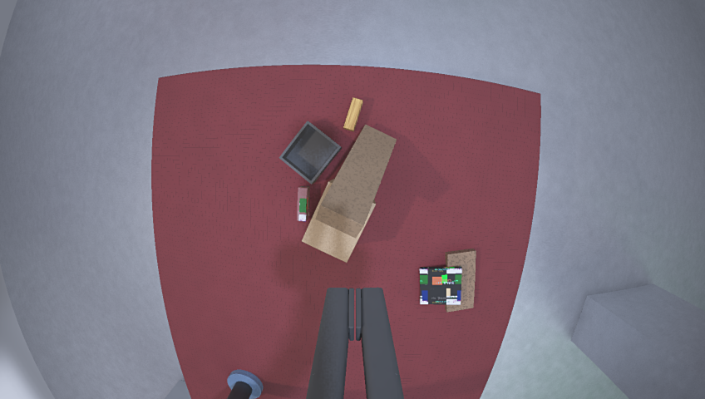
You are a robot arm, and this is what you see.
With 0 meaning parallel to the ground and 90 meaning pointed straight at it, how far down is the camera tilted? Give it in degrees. 82
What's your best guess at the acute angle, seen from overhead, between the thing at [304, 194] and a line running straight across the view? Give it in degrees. 86
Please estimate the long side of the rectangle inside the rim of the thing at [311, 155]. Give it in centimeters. 7.1
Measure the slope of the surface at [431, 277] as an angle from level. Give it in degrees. 17
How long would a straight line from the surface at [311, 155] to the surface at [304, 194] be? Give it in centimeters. 6.8
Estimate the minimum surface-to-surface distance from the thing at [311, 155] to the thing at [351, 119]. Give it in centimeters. 2.8
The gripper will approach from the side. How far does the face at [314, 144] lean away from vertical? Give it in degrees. 90
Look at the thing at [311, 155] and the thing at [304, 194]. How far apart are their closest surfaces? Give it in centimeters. 1.0
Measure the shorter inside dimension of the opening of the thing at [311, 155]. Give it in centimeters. 6.3
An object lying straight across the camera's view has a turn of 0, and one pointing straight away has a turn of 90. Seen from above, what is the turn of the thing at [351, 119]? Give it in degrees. 73
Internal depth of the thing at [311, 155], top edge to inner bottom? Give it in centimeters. 2.6
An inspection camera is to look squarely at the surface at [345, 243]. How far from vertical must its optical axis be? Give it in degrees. 0
